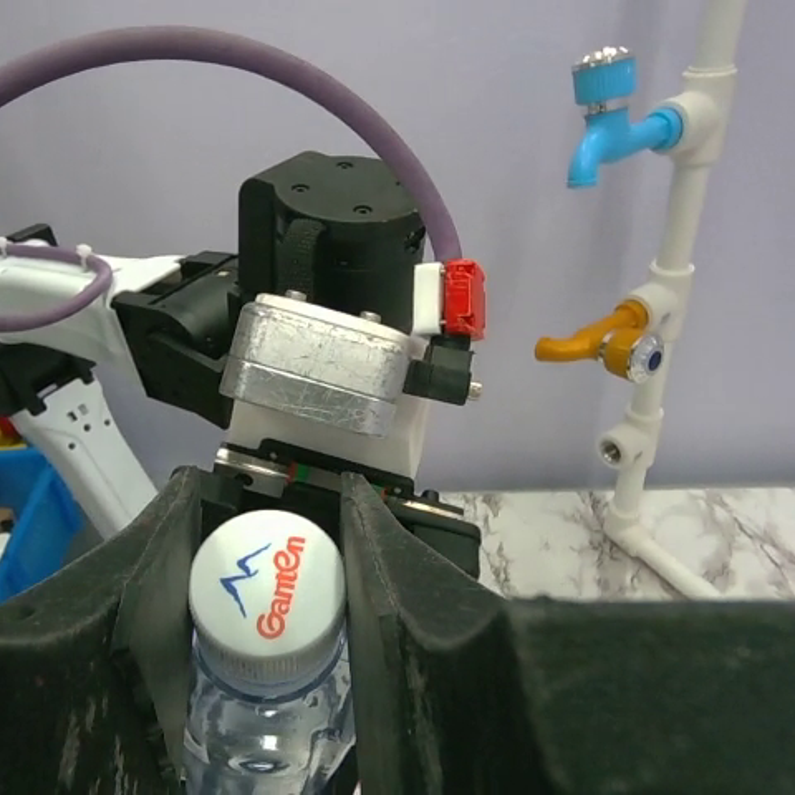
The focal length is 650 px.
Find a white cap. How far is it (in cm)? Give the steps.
Position in the image: (267, 588)
Opposite edges: (266, 510), (266, 684)
Size in the image = 684 − 510 = 174 px
Physical size ≈ 3.1 cm
Depth = focal length × physical size ÷ size in the image = 650 × 3.1 ÷ 174 = 11.6 cm
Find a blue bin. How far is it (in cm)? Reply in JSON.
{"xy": [27, 487], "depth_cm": 77.7}
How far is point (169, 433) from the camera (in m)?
0.84
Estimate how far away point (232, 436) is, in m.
0.21
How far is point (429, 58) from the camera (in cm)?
56.6
